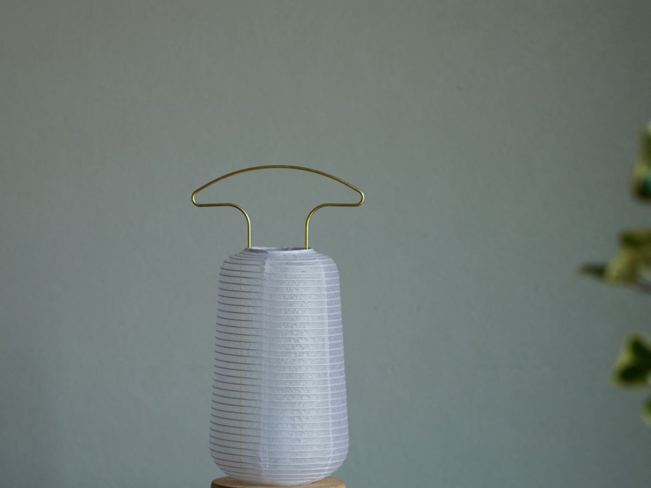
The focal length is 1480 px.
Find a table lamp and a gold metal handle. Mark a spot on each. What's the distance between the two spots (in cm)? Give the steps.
Table lamp: pixel (279, 396), depth: about 145.5 cm
Gold metal handle: pixel (278, 166), depth: about 142.2 cm
Offset across the image: about 22.2 cm
Depth offset = 145.5 - 142.2 = 3.3 cm
Distance = sqrt(offset across the image^2 + depth offset^2) = sqrt(22.2^2 + 3.3^2) = 22.4 cm
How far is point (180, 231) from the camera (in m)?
1.781
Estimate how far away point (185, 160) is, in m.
1.775
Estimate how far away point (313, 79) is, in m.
1.762
